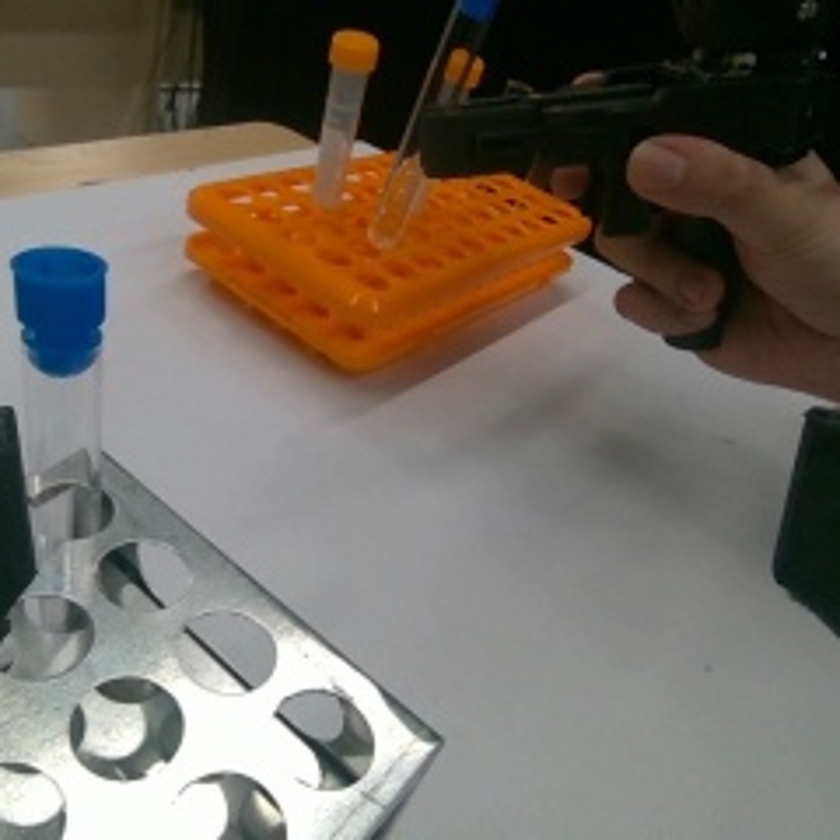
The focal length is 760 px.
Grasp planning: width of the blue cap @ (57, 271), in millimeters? 14 mm
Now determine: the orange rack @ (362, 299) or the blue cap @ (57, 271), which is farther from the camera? the orange rack
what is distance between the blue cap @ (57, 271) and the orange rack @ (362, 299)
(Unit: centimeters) 20.4 cm
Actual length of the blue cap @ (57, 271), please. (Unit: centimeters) 2.3 cm
